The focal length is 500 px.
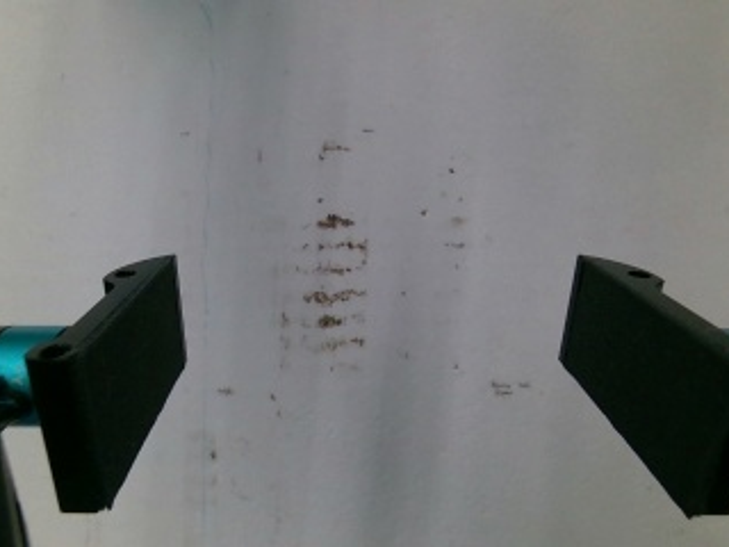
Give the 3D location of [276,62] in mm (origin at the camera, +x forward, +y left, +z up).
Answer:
(230, 42, 99)

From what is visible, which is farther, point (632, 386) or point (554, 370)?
point (554, 370)

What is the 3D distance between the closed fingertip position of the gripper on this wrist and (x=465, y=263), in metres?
0.116

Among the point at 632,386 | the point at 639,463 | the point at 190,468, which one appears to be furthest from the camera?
the point at 190,468

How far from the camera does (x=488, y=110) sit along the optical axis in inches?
8.65

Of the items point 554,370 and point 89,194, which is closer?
point 554,370

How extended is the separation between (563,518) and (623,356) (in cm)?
16.1

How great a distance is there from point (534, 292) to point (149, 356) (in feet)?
0.564

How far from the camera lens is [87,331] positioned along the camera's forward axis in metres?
0.072

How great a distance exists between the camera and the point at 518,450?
0.720 ft

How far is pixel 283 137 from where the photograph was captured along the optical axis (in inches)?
9.04

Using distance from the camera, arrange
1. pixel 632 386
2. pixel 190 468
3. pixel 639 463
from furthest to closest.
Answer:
pixel 190 468 > pixel 639 463 > pixel 632 386

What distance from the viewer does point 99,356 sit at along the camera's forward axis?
0.071 meters

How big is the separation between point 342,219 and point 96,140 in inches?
5.23

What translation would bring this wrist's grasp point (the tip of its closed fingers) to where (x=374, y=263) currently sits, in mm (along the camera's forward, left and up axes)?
(112, -3, 12)

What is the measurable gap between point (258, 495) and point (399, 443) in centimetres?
7.3

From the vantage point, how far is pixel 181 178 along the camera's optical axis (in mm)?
235

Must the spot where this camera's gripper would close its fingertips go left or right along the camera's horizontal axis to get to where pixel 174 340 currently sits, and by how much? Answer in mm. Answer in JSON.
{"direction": "left", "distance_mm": 42}

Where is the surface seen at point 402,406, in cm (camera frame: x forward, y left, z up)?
(22.5, -1.7, -6.0)

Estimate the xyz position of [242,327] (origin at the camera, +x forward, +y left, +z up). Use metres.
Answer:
(0.232, 0.058, -0.025)

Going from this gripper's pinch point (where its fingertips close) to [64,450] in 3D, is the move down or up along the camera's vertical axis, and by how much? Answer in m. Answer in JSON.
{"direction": "down", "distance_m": 0.018}

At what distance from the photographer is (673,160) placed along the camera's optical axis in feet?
0.695

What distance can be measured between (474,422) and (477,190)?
4.02 inches

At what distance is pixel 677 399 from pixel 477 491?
163mm

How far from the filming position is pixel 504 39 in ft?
0.718

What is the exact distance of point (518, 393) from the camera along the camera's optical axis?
0.219 metres

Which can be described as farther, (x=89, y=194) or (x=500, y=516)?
(x=89, y=194)
